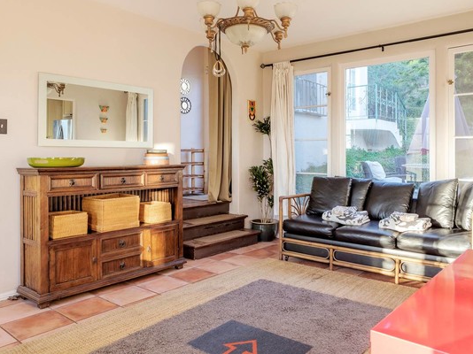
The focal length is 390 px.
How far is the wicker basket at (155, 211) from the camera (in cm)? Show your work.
Edges: (139, 212), (172, 212)
Real size ≈ 32.3 cm
Apparent size = 172 − 139 = 33 px
Distance from the camera = focal length × real size ÷ apparent size = 390 × 32.3 ÷ 33 = 381.7 cm
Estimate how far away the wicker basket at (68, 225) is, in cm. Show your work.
Edges: (48, 225), (88, 225)
Real size ≈ 32.3 cm
Apparent size = 88 − 48 = 40 px
Distance from the camera = focal length × real size ÷ apparent size = 390 × 32.3 ÷ 40 = 314.9 cm
